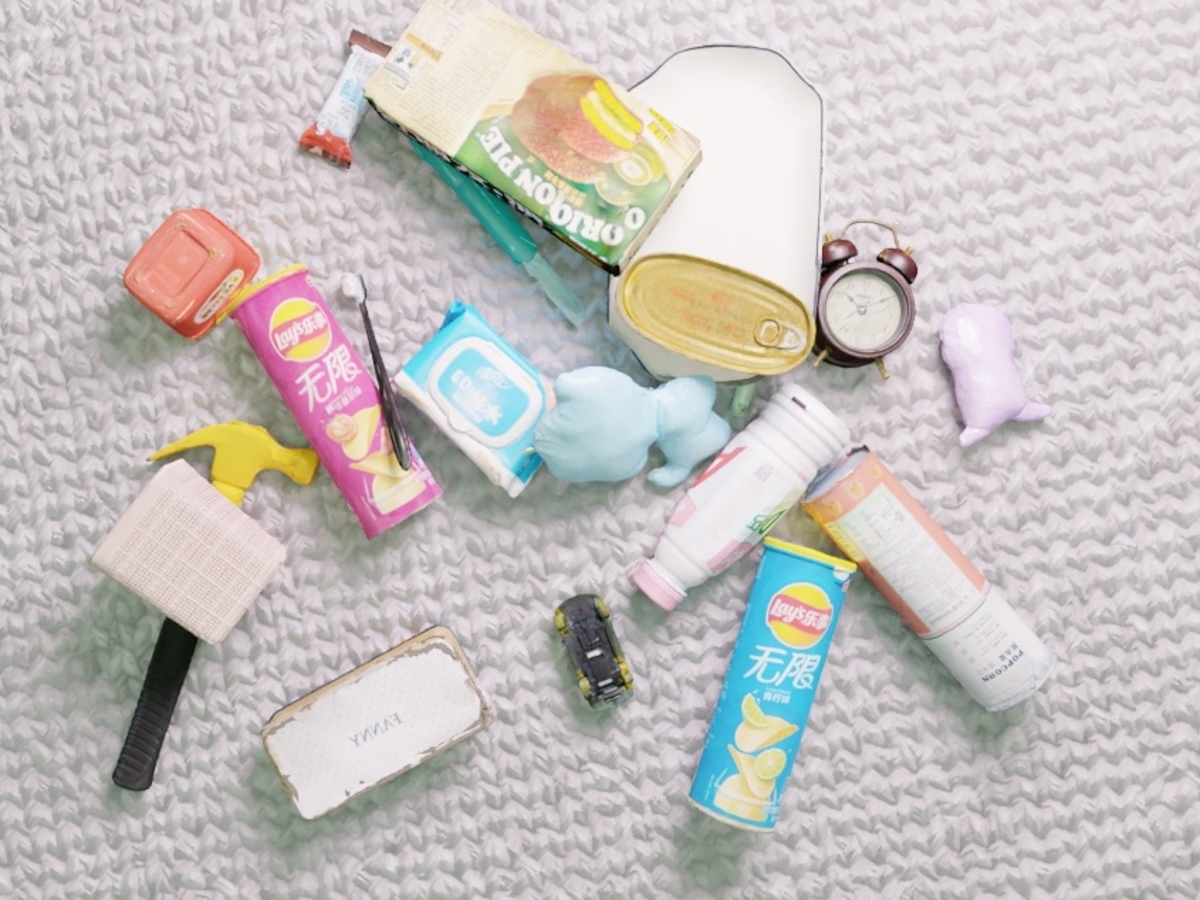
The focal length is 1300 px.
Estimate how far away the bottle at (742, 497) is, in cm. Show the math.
Edges: (827, 407), (644, 594)
Physical size across the view ~ 20.2 cm
Apparent size = sqrt((827 - 644)**2 + (594 - 407)**2) = 262 px
Distance from the camera = focal length * physical size / apparent size = 1300 * 20.2 / 262 = 100.2 cm
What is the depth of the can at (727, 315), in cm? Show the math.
Edges: (619, 280), (812, 346)
Physical size across the view ~ 15.2 cm
Apparent size = sqrt((812 - 619)**2 + (346 - 280)**2) = 204 px
Distance from the camera = focal length * physical size / apparent size = 1300 * 15.2 / 204 = 96.9 cm
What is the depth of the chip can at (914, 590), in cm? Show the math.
Edges: (828, 468), (1030, 696)
Physical size across the view ~ 23.4 cm
Apparent size = sqrt((1030 - 828)**2 + (696 - 468)**2) = 305 px
Distance from the camera = focal length * physical size / apparent size = 1300 * 23.4 / 305 = 99.7 cm
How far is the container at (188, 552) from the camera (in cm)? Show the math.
Edges: (129, 505), (254, 602)
Physical size across the view ~ 11.7 cm
Apparent size = sqrt((254 - 129)**2 + (602 - 505)**2) = 158 px
Distance from the camera = focal length * physical size / apparent size = 1300 * 11.7 / 158 = 96.3 cm
